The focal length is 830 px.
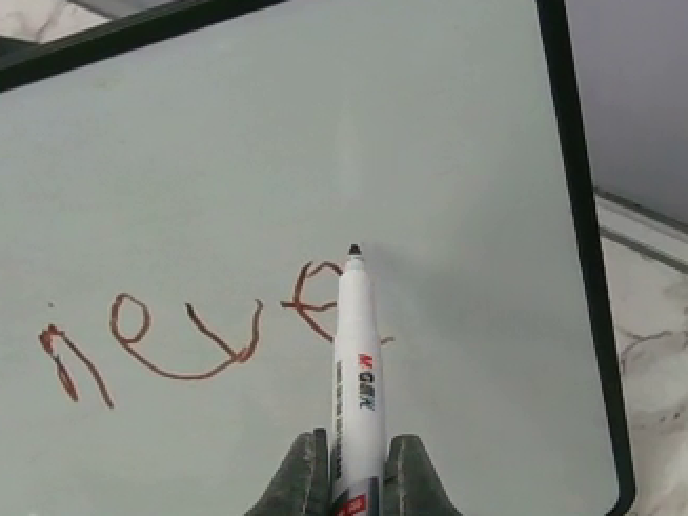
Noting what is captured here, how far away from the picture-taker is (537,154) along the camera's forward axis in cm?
18.1

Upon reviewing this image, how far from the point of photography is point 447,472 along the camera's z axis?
24.3 cm

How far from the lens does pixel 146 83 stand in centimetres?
18.0

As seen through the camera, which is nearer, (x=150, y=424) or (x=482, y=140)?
(x=482, y=140)

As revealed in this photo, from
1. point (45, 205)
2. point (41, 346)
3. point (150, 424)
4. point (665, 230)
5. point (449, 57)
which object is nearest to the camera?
point (449, 57)

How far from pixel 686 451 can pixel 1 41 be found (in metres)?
0.393

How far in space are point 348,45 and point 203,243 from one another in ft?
0.198

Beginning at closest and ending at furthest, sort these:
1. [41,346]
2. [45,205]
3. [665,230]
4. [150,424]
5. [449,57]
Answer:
[449,57] → [45,205] → [41,346] → [150,424] → [665,230]

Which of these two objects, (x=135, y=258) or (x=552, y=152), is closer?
(x=552, y=152)

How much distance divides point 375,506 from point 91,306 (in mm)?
123

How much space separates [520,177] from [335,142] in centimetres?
4.2

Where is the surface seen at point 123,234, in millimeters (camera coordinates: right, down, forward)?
(-52, -5, 202)

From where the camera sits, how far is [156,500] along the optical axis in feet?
0.875

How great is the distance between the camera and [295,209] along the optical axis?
19.5 centimetres

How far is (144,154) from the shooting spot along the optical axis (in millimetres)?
188

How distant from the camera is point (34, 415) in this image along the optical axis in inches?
9.51

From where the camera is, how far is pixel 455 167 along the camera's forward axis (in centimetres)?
18.5

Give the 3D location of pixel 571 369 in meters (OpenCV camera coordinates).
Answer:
(0.060, 0.030, 0.214)

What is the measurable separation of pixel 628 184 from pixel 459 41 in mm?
256

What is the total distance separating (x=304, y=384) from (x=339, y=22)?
0.105m

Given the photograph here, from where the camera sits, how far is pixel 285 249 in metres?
0.202

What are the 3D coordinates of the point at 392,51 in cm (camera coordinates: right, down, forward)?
(1.0, -4.1, 17.2)

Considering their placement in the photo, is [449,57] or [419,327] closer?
[449,57]
